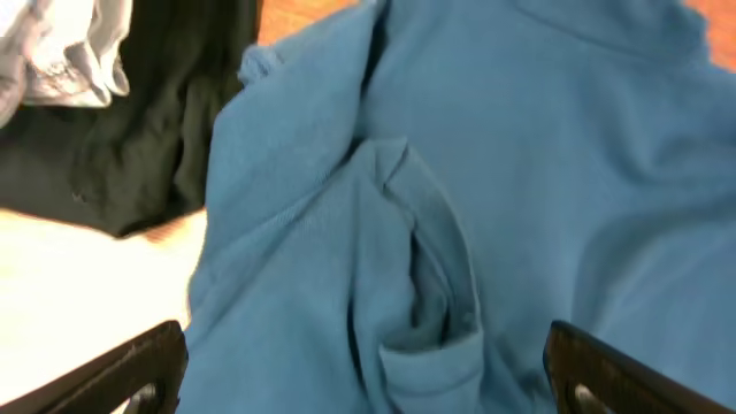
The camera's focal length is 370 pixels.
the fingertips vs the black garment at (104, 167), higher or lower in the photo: lower
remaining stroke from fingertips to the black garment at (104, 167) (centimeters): 9
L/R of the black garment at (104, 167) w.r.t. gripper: left
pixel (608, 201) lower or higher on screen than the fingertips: higher
